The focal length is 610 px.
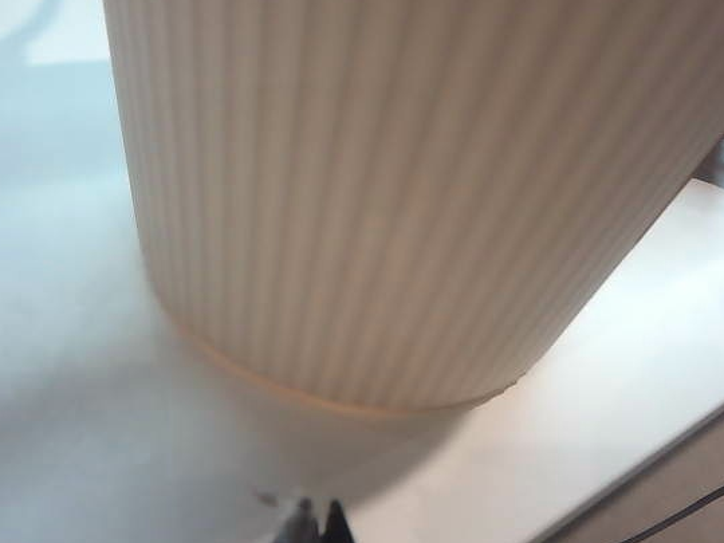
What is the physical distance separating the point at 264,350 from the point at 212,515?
0.053 metres

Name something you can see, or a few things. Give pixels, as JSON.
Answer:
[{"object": "thin black cable", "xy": [658, 528]}]

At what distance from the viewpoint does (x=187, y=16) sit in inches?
5.24

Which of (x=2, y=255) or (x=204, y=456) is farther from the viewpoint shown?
(x=2, y=255)

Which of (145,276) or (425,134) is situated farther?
(145,276)

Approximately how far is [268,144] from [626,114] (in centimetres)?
7.8

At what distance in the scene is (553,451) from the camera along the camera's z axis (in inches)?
8.88

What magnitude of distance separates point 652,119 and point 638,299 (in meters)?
0.193

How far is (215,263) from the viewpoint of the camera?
0.605 ft

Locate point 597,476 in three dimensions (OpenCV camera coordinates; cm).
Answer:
(8.6, 7.5, 22.1)

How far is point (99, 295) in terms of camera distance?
9.25 inches

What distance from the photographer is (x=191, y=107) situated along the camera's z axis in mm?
150

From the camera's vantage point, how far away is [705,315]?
0.303 m

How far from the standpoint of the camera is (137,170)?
0.631 feet

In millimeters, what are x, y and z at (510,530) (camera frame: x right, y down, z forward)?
(49, 86, 200)

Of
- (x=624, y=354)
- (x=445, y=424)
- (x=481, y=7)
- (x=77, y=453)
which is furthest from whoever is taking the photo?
(x=624, y=354)

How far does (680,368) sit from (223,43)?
241mm

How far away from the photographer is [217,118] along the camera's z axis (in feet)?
0.478
